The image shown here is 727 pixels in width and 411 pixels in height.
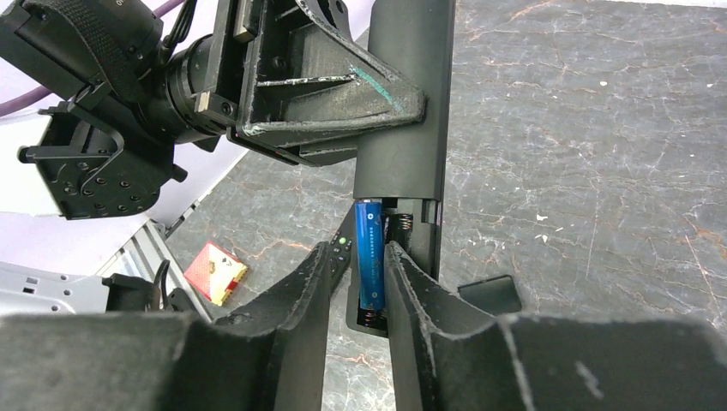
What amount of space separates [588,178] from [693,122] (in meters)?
0.118

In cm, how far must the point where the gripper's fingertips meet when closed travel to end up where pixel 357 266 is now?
0.8

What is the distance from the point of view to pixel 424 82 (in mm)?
149

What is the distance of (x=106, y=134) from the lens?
22.9cm

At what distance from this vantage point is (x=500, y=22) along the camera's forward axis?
593 mm

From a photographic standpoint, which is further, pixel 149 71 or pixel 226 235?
pixel 226 235

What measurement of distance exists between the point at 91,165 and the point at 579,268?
1.353 ft

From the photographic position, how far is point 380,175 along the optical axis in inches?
5.95

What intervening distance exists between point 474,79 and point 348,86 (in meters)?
0.449

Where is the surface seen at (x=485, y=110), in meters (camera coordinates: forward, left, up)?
(0.512, -0.172, 0.134)

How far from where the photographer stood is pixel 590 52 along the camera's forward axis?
488 mm

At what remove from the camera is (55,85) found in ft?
0.670

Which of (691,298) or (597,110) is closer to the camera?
(691,298)

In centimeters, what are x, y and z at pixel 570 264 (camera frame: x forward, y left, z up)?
(36.4, -20.6, -5.7)

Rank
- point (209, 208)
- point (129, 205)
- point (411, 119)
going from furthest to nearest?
point (209, 208)
point (129, 205)
point (411, 119)

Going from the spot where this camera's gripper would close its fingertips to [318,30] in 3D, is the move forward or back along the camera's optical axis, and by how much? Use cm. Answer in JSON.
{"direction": "forward", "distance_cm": 2.8}

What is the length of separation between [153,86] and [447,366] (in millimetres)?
241

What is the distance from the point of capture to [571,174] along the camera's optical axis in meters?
0.412

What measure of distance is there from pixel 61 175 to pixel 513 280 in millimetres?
386

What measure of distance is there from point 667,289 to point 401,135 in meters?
0.320

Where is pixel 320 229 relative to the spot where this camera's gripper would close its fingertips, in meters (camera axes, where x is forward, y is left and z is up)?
(0.372, 0.057, -0.016)

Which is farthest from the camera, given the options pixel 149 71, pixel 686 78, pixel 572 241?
pixel 686 78

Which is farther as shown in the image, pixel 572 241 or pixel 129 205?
pixel 572 241

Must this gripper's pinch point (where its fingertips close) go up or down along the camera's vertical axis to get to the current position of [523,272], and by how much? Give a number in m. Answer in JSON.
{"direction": "down", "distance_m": 0.051}

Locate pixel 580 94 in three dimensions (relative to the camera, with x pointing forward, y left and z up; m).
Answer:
(0.461, -0.275, 0.141)

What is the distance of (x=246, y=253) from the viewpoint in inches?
21.93

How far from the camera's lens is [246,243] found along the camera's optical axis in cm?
56.7
